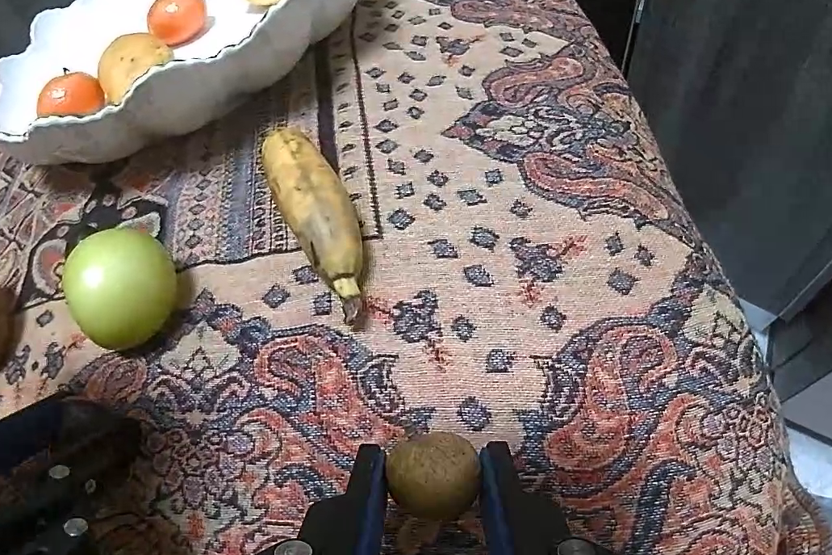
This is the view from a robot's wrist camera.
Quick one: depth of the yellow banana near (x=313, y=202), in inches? Roughly 6.6 inches.
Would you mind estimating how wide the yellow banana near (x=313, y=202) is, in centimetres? Roughly 2.2 centimetres.
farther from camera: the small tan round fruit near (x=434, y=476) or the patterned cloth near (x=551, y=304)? The patterned cloth.
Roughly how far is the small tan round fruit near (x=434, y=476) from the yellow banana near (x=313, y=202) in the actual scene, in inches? Roughly 4.2 inches.
